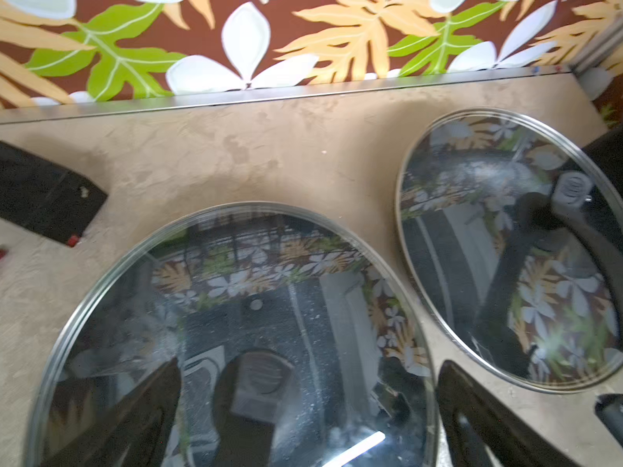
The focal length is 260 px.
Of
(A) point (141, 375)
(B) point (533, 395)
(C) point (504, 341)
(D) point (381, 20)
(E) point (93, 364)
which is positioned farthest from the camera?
(D) point (381, 20)

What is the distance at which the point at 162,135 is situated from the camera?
0.361 m

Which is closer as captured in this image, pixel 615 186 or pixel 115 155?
pixel 115 155

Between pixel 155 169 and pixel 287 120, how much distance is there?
0.196 meters

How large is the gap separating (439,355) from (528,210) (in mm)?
185

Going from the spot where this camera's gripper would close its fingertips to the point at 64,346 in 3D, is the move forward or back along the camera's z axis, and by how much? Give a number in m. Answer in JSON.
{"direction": "forward", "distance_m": 0.104}

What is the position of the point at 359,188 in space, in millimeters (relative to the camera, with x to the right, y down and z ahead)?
(71, -62, 383)

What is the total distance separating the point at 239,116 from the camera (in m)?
0.389

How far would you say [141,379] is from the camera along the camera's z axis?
0.244 m

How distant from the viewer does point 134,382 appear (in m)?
0.241

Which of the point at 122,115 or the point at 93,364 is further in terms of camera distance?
the point at 122,115

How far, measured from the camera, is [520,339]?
0.276 meters

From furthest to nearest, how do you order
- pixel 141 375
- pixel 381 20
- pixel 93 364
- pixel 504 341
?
pixel 381 20 > pixel 504 341 > pixel 141 375 > pixel 93 364

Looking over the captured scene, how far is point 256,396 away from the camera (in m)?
0.163

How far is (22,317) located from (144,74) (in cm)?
31.4

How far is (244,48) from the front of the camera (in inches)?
14.58

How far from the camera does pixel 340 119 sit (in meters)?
0.417

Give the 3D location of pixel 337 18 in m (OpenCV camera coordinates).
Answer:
(0.036, -0.285, 0.366)

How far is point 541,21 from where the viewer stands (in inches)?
18.36

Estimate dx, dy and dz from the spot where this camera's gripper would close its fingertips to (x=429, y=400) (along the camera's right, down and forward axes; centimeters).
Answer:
(10.3, 8.7, 13.5)

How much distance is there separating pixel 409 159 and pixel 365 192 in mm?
92

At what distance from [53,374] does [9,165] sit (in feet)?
0.720

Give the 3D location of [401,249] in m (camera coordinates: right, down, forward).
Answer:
(0.091, 0.015, 0.266)

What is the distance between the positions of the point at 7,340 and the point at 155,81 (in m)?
0.340

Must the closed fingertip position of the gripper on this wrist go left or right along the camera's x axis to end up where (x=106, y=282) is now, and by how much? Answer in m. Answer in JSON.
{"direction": "left", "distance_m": 0.167}

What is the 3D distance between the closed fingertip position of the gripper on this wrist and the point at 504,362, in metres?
0.250
